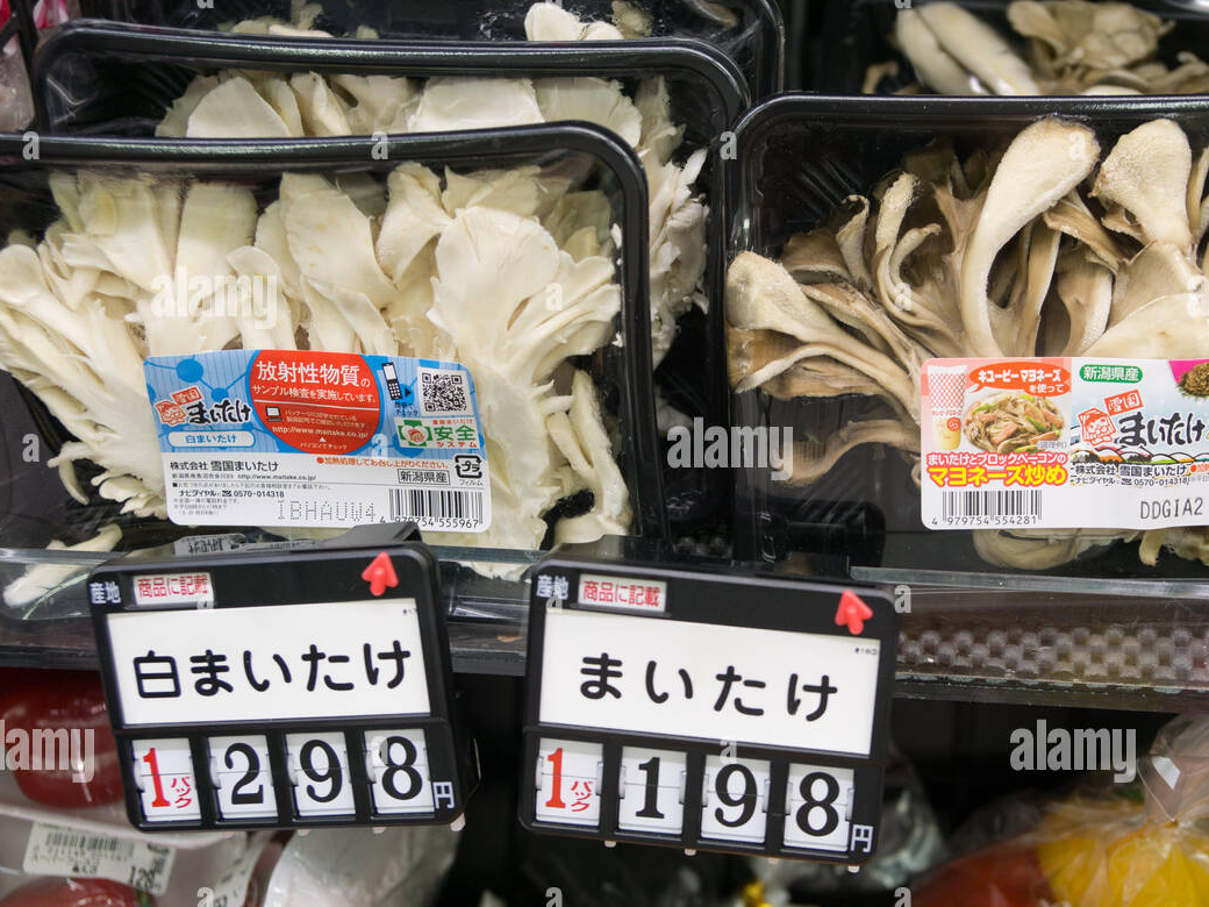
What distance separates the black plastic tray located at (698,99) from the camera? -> 33.2 centimetres
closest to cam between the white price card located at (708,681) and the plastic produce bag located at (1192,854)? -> The white price card
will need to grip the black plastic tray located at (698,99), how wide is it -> 18.1 centimetres
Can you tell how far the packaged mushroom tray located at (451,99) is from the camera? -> 32.7 centimetres
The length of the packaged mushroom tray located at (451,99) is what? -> 17.7 centimetres
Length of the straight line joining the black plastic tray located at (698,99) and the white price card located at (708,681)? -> 14.9 centimetres
